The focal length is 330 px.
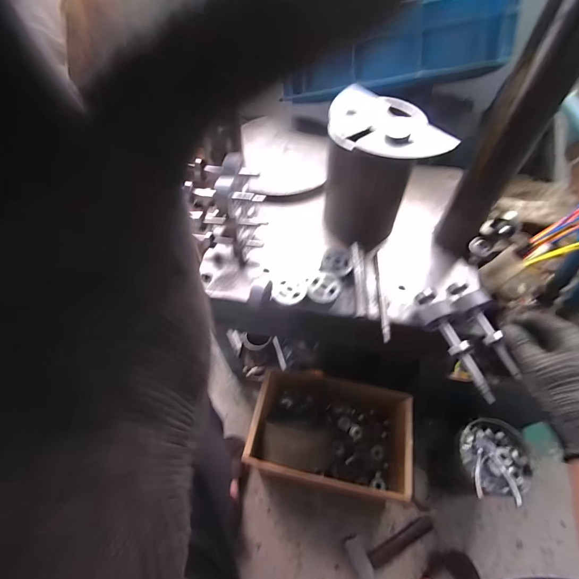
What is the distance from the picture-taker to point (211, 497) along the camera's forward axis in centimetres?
41.2

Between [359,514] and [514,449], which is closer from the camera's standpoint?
[514,449]

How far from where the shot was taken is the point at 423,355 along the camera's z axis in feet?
2.610

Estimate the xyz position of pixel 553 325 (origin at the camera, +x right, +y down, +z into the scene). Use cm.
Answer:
(29.1, 4.0, 35.9)

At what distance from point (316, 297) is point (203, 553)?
1.140 ft

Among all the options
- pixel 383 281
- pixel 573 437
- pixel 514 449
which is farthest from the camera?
pixel 514 449

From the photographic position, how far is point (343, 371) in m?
0.879

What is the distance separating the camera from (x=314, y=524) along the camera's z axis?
0.726 meters

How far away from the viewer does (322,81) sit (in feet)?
2.115

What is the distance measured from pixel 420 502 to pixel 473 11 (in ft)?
3.205

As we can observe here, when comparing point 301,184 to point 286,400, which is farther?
point 286,400

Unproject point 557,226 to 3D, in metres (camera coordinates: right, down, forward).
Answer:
(0.433, -0.103, 0.528)

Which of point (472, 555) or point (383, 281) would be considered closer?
point (383, 281)

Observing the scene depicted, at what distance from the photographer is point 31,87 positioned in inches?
11.23

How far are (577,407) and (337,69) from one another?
2.144ft

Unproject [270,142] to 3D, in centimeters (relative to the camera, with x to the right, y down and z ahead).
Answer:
(-4.2, -32.4, 72.0)

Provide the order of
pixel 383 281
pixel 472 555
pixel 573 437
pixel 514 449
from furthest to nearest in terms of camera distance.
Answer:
pixel 472 555, pixel 514 449, pixel 383 281, pixel 573 437

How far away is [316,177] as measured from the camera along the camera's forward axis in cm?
65.7

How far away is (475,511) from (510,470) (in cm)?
21.1

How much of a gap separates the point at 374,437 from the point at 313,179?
601mm

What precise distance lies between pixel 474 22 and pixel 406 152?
13.24 inches

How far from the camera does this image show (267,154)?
0.695 metres

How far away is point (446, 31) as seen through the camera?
0.570 m
